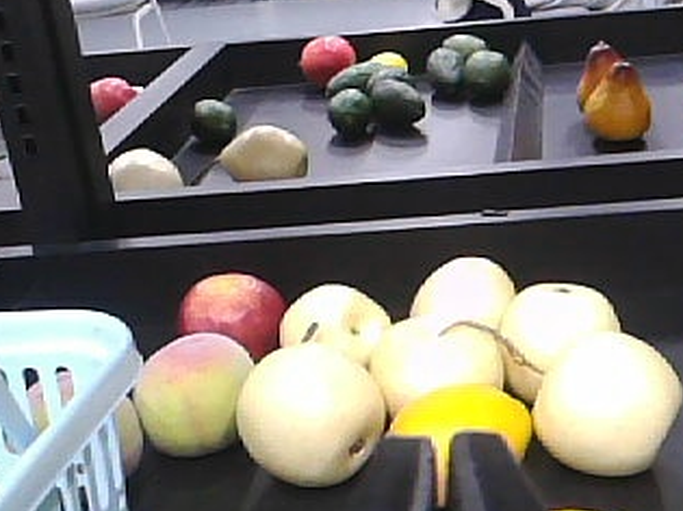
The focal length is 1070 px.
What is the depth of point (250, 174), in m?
1.093
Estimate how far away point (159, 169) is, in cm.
104.2
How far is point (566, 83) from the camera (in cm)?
146.7
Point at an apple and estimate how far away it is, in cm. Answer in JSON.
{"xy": [311, 410], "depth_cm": 59.9}
